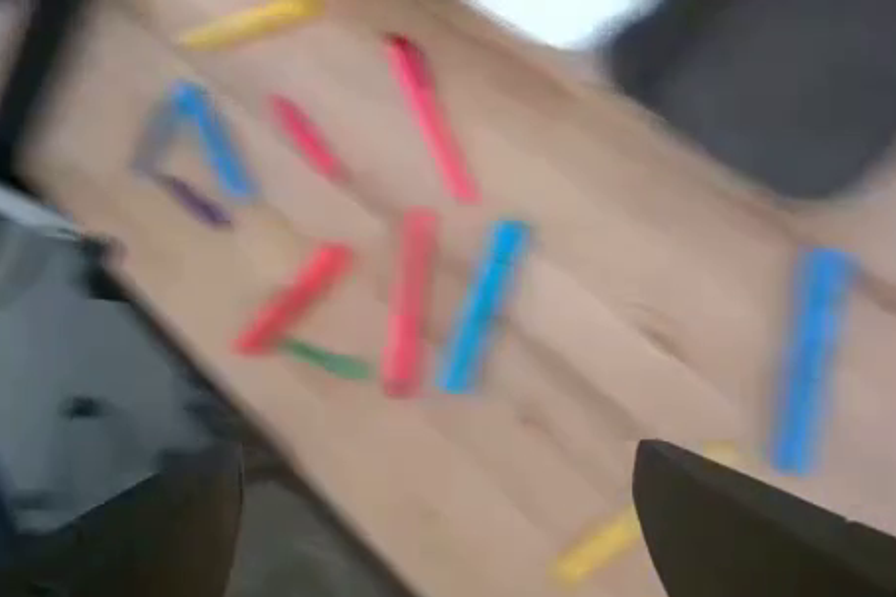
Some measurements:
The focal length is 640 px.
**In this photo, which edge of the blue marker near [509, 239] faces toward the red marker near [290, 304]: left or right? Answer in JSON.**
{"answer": "left"}

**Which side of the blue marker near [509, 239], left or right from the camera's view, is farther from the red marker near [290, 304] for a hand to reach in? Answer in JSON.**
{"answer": "right"}

